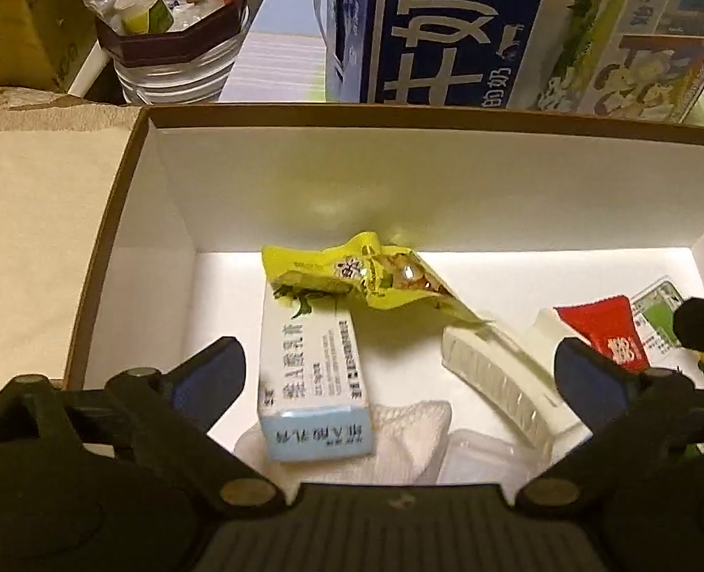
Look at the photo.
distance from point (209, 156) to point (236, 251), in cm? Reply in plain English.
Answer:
The estimated distance from point (236, 251) to point (209, 156) is 8.3 centimetres.
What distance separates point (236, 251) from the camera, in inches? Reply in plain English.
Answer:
The distance between the lens and point (236, 251) is 11.9 inches.
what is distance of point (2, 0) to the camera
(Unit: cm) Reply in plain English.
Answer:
Measured from the camera, point (2, 0) is 63.1 centimetres away.
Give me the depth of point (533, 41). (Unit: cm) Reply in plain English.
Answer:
Looking through the camera, point (533, 41) is about 24.5 centimetres away.
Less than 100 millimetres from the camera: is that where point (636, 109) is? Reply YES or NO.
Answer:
NO
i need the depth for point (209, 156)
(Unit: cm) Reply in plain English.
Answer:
Point (209, 156) is at a depth of 22.8 centimetres.
